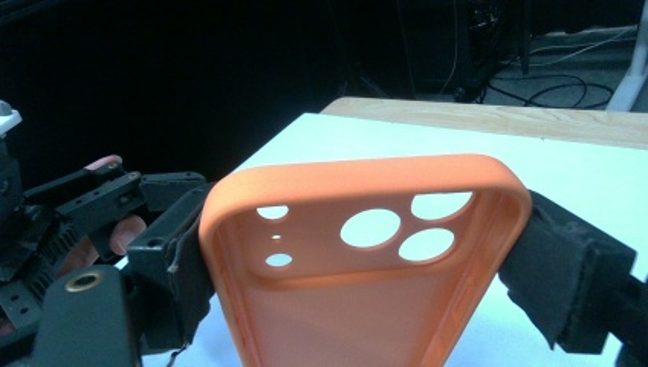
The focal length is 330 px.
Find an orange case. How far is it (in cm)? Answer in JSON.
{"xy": [353, 308], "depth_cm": 9.5}
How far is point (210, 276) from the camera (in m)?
0.08
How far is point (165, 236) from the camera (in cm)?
6.8
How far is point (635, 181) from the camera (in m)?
0.29
